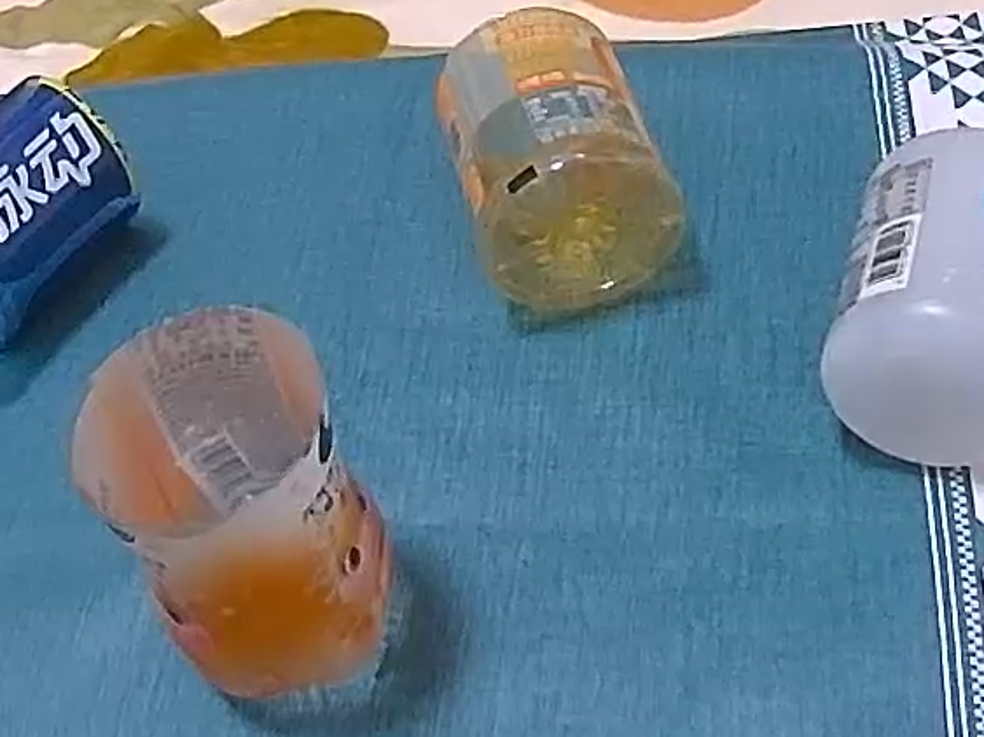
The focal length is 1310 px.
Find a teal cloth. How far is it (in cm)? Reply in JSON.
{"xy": [672, 690], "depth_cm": 31.4}
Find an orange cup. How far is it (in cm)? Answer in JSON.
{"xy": [245, 514], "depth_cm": 25.0}
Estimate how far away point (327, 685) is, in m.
0.303
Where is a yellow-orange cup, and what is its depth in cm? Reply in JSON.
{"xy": [556, 165], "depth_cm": 33.4}
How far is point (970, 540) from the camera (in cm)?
33.2
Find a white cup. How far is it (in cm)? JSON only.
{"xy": [951, 299], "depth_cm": 30.1}
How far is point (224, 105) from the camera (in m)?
0.444
